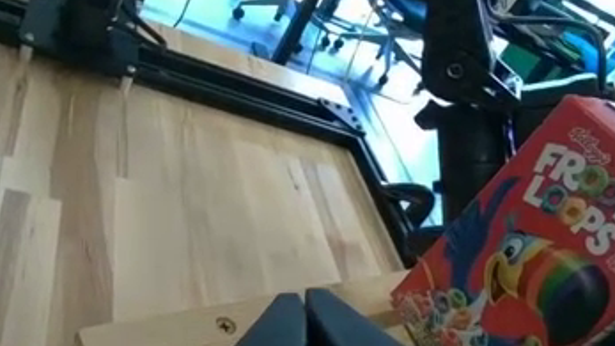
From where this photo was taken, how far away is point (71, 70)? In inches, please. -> 23.9 inches.
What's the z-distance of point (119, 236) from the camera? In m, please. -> 0.457 meters.
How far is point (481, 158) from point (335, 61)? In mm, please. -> 3109 millimeters.
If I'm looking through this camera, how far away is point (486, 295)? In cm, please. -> 23.0 centimeters.
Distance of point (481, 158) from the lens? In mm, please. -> 495 millimeters.
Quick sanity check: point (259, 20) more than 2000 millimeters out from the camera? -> Yes.
